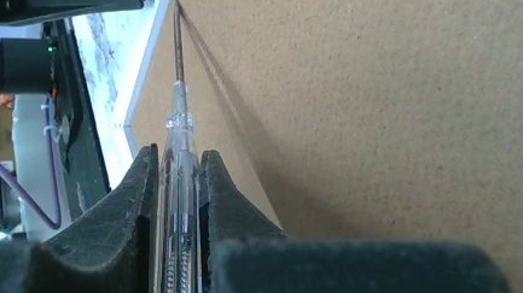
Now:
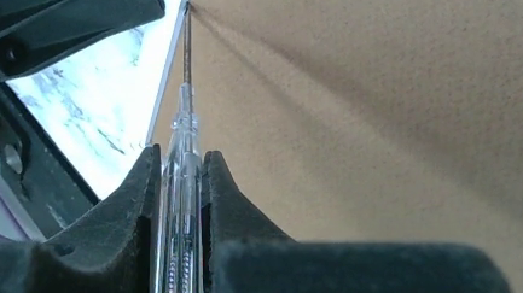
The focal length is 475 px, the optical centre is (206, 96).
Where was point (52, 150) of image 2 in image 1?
[93, 129]
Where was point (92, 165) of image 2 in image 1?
[112, 153]
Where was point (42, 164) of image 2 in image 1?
[84, 142]
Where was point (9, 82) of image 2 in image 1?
[81, 56]
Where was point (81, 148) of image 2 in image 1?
[109, 133]
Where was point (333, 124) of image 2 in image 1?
[267, 151]
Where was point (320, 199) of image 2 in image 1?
hidden
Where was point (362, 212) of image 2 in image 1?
hidden
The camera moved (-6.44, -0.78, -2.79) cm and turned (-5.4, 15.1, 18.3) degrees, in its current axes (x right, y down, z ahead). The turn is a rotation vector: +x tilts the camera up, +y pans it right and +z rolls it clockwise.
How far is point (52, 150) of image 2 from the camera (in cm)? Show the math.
In image 1: (93, 129)
Lens distortion: small
With the camera's turn undone = (93, 129) rotated by (5.4, -15.1, -18.3) degrees = (-37, 144)
Parallax in x = -37 - 52 = -89 px
Pixels from centre = -37 - 206 = -243 px
Depth = (focal length * move right - pixels from centre * move ahead) / parallax = (475 * (-6.44) - (-243) * (-2.79)) / (-89) = (-3059 - 677.97) / (-89) = -3736.97 / (-89) = 42.0 cm
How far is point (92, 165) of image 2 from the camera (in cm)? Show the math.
In image 1: (112, 153)
Lens distortion: small
With the camera's turn undone = (112, 153) rotated by (5.4, -15.1, -18.3) degrees = (-7, 161)
Parallax in x = -7 - 92 = -99 px
Pixels from centre = -7 - 206 = -213 px
Depth = (focal length * move right - pixels from centre * move ahead) / parallax = (475 * (-6.44) - (-213) * (-2.79)) / (-99) = (-3059 - 594.27) / (-99) = -3653.27 / (-99) = 36.9 cm
